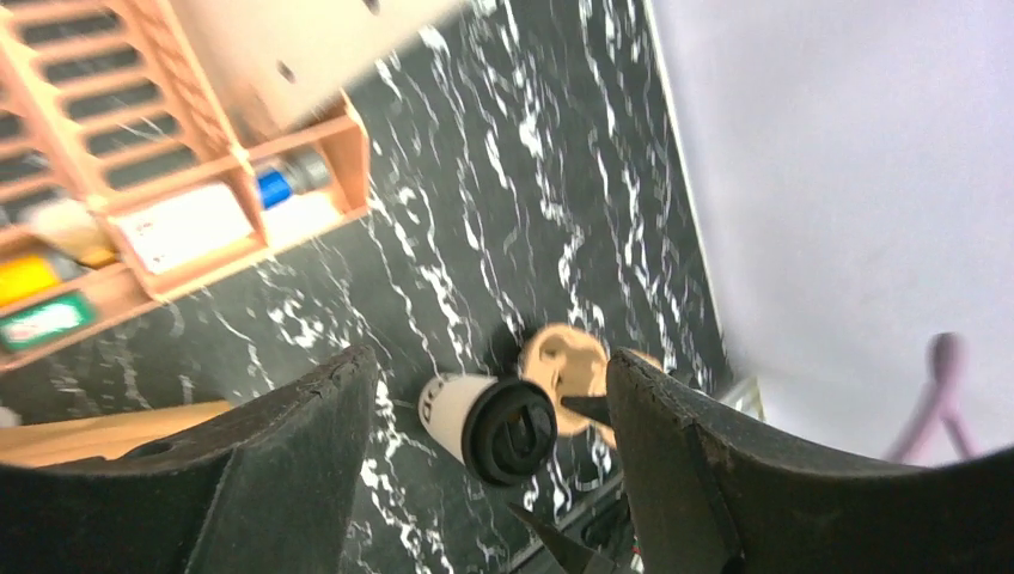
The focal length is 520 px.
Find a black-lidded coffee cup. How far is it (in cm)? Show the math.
Location: (487, 417)
Opposite edges: (456, 457), (523, 381)
Span in pixels = √((523 − 456)² + (457 − 381)²) = 101 px
Actual span ≈ 7.8 cm
Distance = focal length × actual span ÷ span in pixels = 520 × 7.8 ÷ 101 = 40.2 cm
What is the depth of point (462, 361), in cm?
51.2
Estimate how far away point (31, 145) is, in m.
0.325
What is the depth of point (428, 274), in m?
0.490
